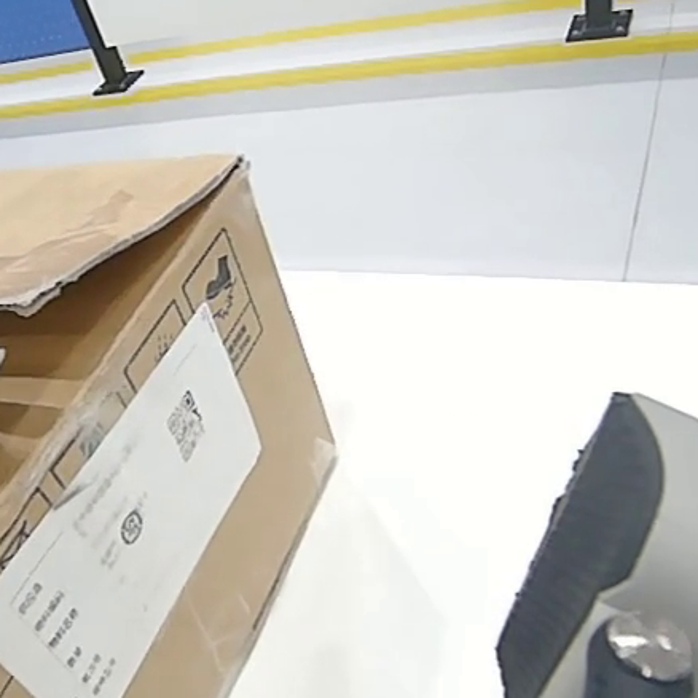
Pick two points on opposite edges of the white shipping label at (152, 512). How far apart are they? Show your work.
Physical span ~ 11.7 cm
Opposite edges: (27, 687), (241, 389)
Apparent span = sqrt((241 - 27)**2 + (687 - 389)**2) = 367 px
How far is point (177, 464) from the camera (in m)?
0.252
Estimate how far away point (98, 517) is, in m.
0.223
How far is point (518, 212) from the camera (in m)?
1.441
